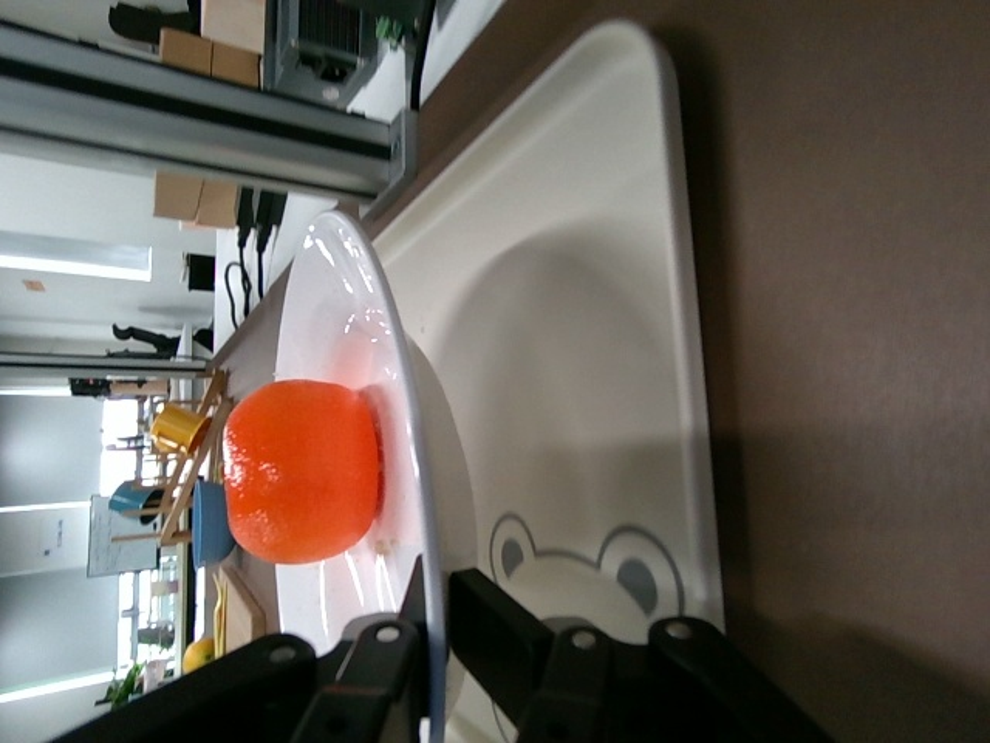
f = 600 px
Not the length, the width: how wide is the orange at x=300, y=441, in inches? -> That'd be about 2.2 inches.
